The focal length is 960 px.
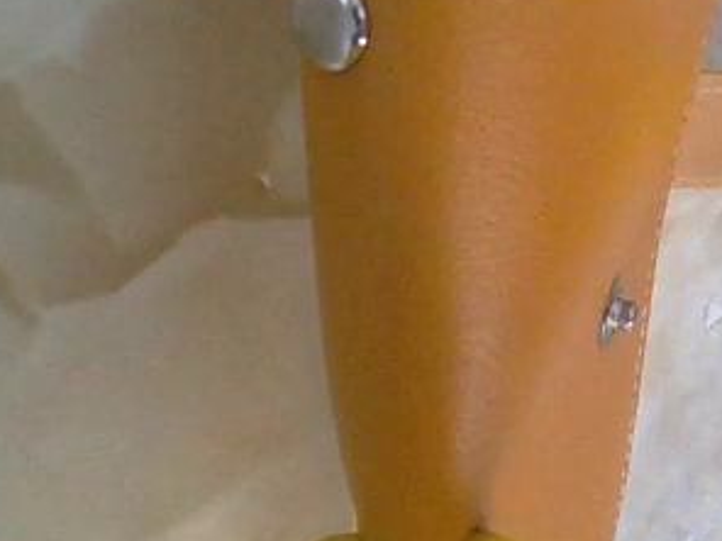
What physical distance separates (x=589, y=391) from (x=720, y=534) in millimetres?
200

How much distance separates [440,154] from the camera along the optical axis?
6.8cm

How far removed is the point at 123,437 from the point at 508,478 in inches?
1.43

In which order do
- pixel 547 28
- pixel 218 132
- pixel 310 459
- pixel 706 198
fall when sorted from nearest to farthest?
pixel 547 28 < pixel 218 132 < pixel 310 459 < pixel 706 198

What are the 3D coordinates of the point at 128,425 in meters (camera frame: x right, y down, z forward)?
(-0.022, 0.015, 0.092)

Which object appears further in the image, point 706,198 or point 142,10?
point 706,198

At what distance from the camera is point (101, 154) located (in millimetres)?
81

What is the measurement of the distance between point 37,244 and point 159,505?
0.033 metres

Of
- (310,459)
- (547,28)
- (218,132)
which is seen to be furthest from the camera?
(310,459)

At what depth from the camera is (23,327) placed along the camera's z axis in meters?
0.081

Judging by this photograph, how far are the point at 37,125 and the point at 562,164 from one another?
0.041 metres

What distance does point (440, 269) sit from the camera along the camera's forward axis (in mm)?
72

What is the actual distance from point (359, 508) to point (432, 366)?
1.7 centimetres

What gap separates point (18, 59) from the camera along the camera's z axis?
0.073m

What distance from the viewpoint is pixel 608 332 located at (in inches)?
3.89

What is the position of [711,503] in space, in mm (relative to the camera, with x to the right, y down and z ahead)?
(94, 63, 255)

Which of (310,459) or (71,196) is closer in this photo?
(71,196)

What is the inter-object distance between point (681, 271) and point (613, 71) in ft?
0.410

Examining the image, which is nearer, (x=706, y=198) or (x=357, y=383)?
(x=357, y=383)

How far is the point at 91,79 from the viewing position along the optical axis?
0.257 feet

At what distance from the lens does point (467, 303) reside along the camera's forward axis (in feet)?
0.242

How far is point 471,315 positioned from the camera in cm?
7.4

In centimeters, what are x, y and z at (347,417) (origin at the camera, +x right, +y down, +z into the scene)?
(-0.1, 1.2, 8.1)
